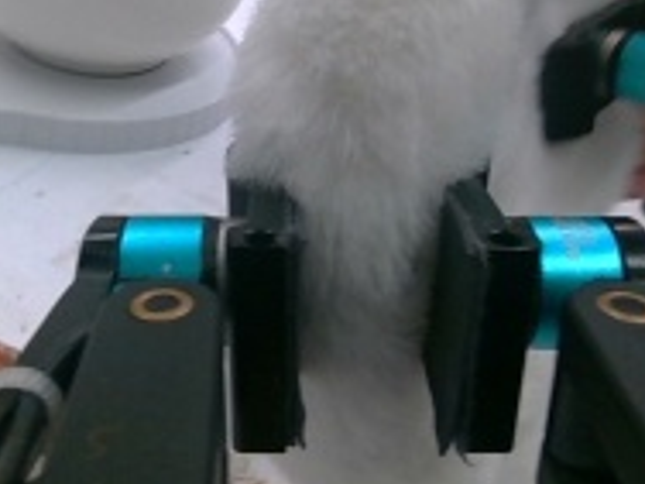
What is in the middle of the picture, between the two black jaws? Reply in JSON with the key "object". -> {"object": "white fluffy item"}
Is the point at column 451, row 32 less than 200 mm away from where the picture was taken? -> yep
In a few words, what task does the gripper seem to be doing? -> Grasping a soft, furry item
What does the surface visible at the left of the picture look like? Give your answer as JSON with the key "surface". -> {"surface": "flat and white, with a few faint marks"}
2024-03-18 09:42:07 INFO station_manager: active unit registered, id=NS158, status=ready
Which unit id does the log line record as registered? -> The registered unit id is NS158.
